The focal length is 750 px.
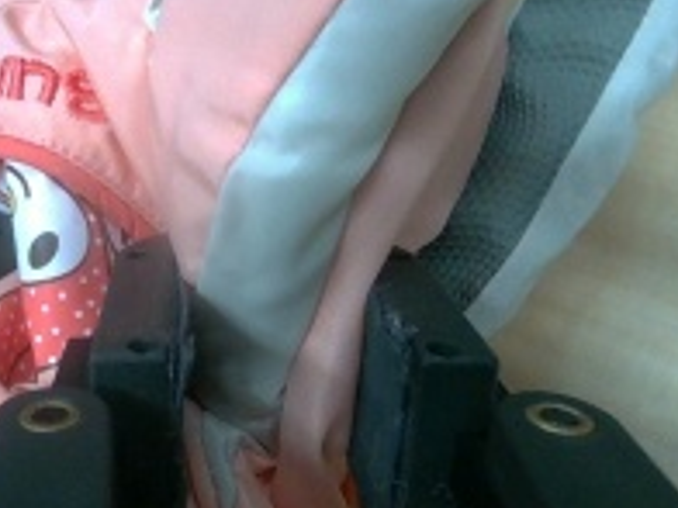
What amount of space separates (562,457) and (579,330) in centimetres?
9.3

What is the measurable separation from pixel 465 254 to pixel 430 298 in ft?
0.115

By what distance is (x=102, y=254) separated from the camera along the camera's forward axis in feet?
0.307

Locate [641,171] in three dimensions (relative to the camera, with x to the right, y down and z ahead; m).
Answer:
(0.061, -0.017, 0.173)

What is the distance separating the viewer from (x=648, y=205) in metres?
0.169

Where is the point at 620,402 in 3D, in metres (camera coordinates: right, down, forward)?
(0.051, 0.028, 0.151)

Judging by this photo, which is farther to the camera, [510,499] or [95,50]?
[95,50]

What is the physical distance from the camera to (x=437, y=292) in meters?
0.091

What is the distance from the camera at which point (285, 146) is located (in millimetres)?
79

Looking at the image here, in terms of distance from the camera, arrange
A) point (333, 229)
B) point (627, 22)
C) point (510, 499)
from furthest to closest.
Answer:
point (627, 22), point (333, 229), point (510, 499)

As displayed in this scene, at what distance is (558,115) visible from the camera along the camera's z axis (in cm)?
12.4

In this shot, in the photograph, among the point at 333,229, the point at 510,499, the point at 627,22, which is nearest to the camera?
the point at 510,499

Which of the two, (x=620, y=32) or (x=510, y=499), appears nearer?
(x=510, y=499)

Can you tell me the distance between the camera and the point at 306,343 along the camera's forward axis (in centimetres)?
9.4

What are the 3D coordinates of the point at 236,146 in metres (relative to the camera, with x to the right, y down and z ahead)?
(-0.011, -0.012, 0.081)

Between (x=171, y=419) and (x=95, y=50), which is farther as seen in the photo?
(x=95, y=50)

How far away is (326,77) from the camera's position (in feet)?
0.251

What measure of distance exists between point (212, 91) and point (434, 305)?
34 mm

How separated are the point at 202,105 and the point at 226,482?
4.6 cm

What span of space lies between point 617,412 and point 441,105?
0.083m

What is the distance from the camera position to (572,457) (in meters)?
0.070

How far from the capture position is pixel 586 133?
0.122m
